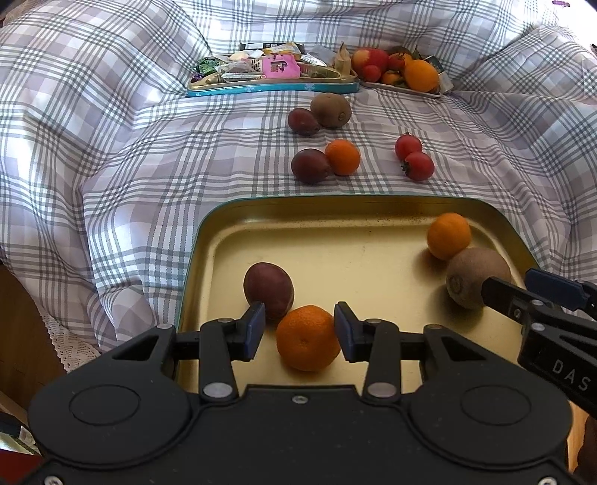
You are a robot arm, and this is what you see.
Which is more close to camera, the kiwi near <476, 276> or point <115, 187>? Reply in plain English.
That would be the kiwi near <476, 276>.

hey which is further back, the tangerine near <342, 157> or the purple passion fruit near <268, 285>
Reply in plain English.
The tangerine is the farther one.

Is it the gold tray near <355, 231> or the white fruit plate near <401, 73> that's closer to the camera? Reply in plain English.
Should be the gold tray.

